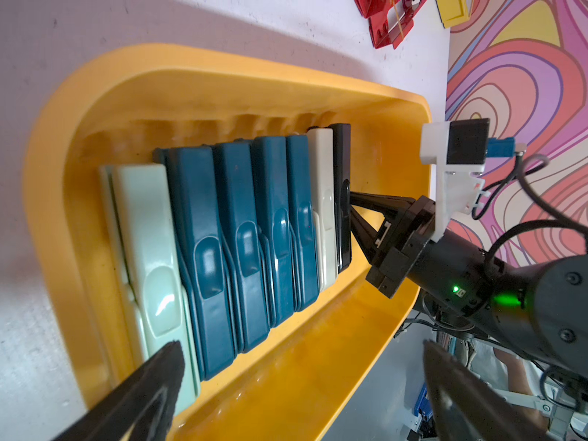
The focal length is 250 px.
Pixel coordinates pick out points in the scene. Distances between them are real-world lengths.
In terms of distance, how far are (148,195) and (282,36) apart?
0.170m

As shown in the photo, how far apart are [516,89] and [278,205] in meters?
0.641

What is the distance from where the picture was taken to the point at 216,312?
0.510 ft

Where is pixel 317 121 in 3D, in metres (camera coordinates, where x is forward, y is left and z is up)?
(0.239, -0.023, 0.091)

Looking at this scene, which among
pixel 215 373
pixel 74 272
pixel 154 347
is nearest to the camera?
pixel 74 272

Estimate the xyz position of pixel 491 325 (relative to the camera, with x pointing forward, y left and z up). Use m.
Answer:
(0.181, -0.147, -0.073)

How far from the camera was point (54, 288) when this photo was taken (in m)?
0.074

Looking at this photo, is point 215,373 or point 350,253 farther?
point 350,253

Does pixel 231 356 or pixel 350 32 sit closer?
pixel 231 356

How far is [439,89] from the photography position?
50.3cm

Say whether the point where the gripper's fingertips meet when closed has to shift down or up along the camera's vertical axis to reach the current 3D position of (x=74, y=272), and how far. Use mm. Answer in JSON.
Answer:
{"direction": "up", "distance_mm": 34}

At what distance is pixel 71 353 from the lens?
0.079m

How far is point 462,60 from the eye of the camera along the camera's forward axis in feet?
1.838

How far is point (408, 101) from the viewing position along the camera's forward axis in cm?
23.4

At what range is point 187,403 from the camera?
0.152 meters

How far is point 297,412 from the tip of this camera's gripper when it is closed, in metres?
0.145

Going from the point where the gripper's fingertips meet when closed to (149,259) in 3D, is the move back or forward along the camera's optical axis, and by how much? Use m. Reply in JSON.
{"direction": "forward", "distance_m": 0.026}

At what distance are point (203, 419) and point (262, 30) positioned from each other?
28.4cm

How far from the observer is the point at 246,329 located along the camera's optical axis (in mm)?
173

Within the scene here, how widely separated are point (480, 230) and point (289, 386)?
638mm

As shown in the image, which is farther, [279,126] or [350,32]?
[350,32]

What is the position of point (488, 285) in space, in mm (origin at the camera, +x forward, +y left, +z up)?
(194, -156, -49)

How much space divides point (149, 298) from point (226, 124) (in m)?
0.114

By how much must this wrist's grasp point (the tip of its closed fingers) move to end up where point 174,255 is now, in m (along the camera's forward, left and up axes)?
(0.034, 0.065, 0.032)

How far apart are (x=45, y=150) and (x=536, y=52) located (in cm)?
75.0

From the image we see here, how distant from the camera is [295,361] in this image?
0.244 metres

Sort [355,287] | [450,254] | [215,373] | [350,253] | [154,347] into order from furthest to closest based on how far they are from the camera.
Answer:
[355,287], [350,253], [450,254], [215,373], [154,347]
